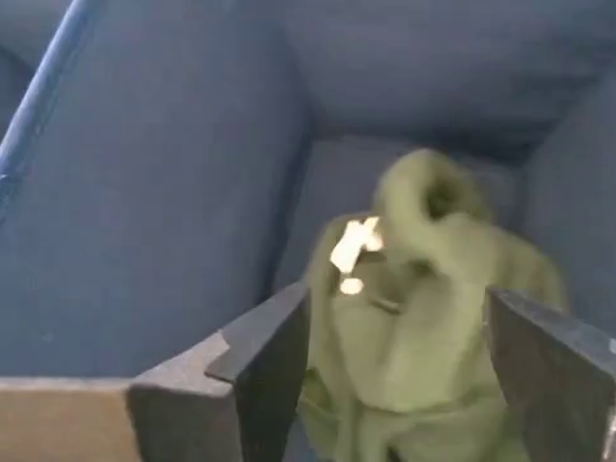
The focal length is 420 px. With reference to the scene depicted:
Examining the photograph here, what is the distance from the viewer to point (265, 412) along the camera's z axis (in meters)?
0.074

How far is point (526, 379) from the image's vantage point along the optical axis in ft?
0.257

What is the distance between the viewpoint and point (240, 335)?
0.255 feet

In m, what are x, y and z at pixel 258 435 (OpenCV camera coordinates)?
(-0.008, 0.035, 0.071)

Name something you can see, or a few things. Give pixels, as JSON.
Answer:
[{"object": "garment", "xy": [430, 295]}]

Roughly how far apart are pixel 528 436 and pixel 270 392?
0.053 metres

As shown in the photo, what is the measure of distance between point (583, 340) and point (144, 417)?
6.9 cm

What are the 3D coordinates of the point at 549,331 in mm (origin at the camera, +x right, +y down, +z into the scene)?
(44, 18, 71)

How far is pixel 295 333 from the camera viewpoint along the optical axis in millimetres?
91

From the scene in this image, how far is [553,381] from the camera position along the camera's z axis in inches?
2.73

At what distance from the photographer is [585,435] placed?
61 mm

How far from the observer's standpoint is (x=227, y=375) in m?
0.064

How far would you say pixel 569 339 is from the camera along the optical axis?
0.224ft

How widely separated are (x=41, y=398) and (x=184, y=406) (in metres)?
0.015
